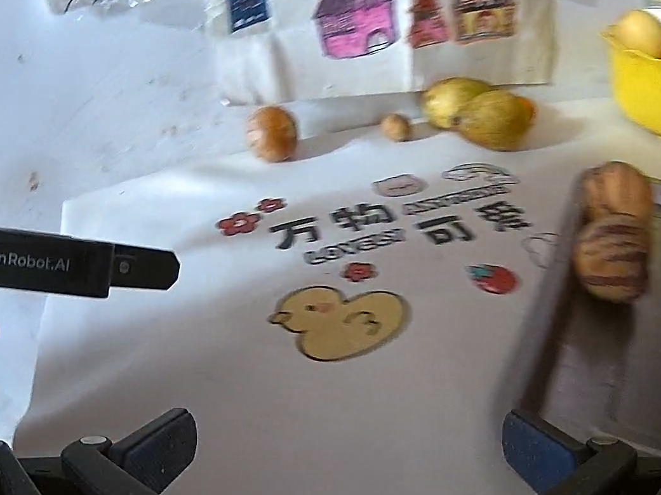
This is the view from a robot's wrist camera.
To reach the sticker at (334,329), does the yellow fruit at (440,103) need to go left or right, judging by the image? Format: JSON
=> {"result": "left"}
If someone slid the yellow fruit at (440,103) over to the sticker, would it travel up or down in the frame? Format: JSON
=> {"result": "down"}
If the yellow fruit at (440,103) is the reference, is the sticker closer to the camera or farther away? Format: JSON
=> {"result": "closer"}
